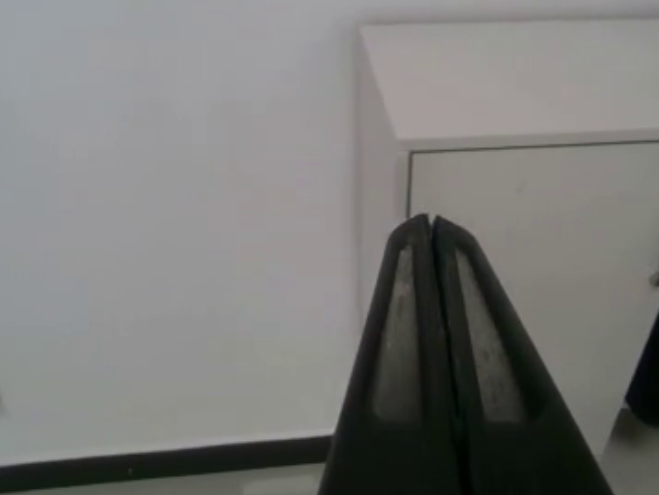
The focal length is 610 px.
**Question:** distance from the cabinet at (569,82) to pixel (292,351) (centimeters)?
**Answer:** 53.6 centimeters

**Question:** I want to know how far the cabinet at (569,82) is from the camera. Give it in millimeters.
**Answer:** 471 millimeters

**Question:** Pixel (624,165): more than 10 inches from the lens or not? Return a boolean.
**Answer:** true

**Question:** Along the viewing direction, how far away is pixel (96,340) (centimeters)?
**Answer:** 81.3 centimeters

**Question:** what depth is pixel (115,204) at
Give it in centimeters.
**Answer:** 69.5 centimeters

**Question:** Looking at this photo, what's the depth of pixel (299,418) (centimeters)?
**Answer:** 94.9 centimeters

